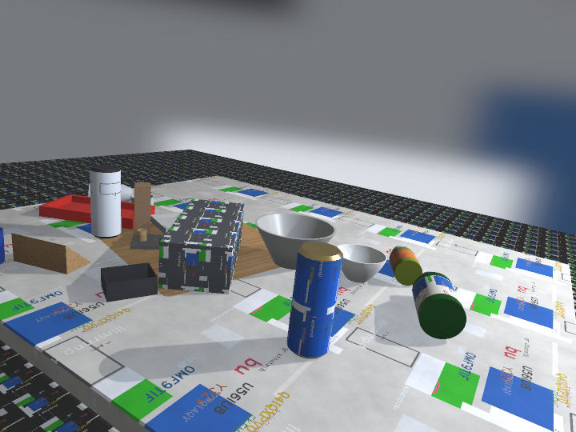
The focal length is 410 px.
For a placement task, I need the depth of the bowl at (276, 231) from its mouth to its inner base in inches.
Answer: 2.7 inches
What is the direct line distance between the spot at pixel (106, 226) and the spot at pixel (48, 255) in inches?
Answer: 5.9 inches
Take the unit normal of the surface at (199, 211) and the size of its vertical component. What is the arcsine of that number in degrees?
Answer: 90°
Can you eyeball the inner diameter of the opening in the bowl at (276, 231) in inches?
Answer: 5.6 inches
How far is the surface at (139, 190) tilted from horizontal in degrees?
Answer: 90°
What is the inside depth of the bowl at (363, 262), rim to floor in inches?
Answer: 1.5 inches
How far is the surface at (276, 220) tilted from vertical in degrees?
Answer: 28°
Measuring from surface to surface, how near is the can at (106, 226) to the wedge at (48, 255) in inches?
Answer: 3.6 inches
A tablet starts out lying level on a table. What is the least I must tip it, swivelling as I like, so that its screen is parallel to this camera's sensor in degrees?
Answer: 73°
